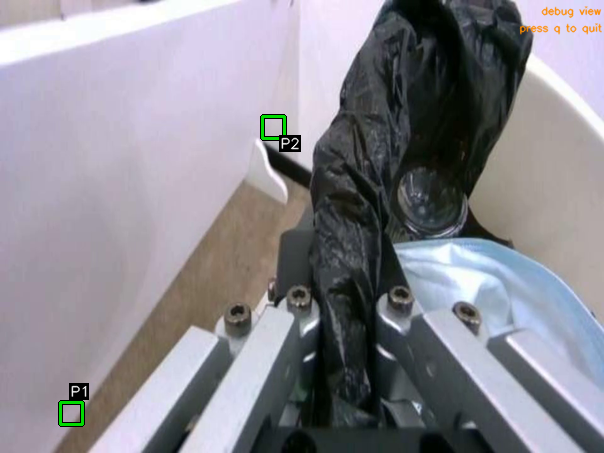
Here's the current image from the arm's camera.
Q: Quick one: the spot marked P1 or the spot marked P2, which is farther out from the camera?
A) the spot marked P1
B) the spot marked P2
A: B
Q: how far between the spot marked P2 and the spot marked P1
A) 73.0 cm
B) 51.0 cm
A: A
